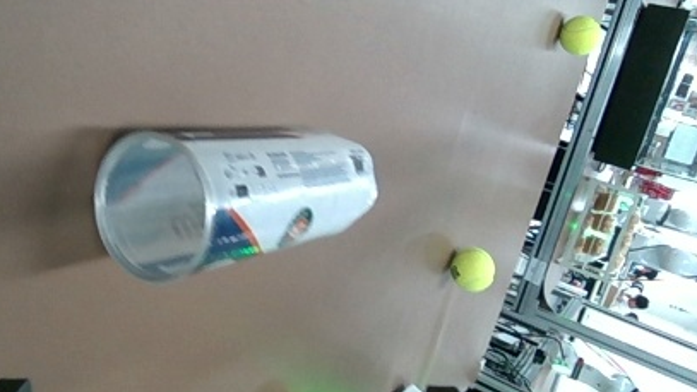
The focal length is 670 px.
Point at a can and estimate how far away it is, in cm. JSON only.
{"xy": [232, 204], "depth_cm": 34.7}
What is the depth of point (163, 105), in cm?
37.3
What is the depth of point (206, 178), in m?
0.34
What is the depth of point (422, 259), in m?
0.90
